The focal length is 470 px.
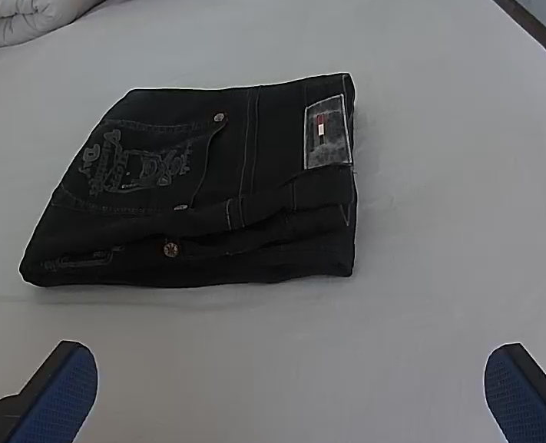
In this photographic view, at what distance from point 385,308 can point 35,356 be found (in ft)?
0.79

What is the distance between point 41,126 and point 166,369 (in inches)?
18.32

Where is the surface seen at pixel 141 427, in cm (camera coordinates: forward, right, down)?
(24.8, -7.6, 11.7)

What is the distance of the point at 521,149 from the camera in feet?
1.25

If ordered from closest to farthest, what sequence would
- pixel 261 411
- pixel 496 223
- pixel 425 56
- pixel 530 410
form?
1. pixel 530 410
2. pixel 261 411
3. pixel 496 223
4. pixel 425 56

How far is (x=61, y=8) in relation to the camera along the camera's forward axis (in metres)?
1.04

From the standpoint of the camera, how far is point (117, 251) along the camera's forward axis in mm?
322

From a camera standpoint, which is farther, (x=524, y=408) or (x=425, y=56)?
(x=425, y=56)

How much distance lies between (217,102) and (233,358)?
274mm

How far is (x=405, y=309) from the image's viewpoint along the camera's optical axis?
283 mm

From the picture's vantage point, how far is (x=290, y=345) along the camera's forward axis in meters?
0.28

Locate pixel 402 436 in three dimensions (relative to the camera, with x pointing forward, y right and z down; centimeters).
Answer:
(22.2, 6.6, 11.1)

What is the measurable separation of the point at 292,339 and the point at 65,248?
0.18 m

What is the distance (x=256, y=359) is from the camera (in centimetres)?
27.4

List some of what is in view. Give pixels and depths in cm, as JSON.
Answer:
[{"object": "black jeans", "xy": [200, 193], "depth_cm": 36.8}]

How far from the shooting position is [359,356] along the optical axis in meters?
0.26

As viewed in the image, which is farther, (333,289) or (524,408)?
(333,289)

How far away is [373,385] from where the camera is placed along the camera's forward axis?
248mm
